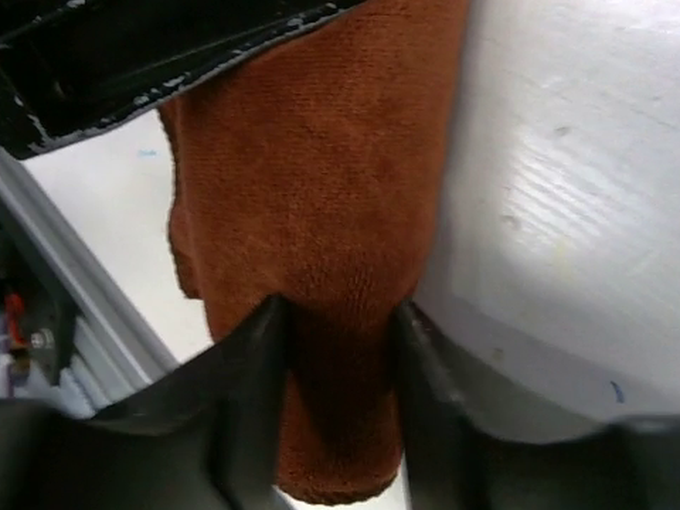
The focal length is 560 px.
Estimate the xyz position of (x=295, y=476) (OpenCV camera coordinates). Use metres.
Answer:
(-0.012, 0.058, 0.146)

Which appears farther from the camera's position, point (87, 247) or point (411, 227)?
point (87, 247)

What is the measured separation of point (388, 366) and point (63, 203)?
0.893 ft

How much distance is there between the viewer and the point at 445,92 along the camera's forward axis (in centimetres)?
13.0

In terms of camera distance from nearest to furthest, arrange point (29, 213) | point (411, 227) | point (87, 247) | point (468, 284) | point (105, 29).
1. point (105, 29)
2. point (411, 227)
3. point (468, 284)
4. point (87, 247)
5. point (29, 213)

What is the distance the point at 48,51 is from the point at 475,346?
0.124 meters

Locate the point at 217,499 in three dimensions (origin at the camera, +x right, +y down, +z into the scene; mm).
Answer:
(-16, 32, 73)

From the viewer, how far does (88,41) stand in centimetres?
11.1

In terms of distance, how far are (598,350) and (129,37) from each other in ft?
0.411

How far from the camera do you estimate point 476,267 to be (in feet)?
0.490

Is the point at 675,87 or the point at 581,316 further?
the point at 581,316

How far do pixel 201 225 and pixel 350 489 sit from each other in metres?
0.078

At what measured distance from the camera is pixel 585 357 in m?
0.133

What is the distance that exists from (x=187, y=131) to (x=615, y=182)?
0.329ft

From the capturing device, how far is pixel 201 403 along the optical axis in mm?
78

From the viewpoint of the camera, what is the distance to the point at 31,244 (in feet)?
1.211

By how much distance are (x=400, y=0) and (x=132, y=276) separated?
21.7 cm

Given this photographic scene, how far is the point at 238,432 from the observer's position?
0.280ft

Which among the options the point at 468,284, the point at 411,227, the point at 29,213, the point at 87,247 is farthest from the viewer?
the point at 29,213

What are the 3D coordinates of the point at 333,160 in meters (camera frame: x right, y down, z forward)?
(-0.001, -0.021, 0.124)

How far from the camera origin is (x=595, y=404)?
0.437 ft

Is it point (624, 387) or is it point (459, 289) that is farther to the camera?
point (459, 289)

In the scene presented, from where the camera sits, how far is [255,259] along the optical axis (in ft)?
0.440
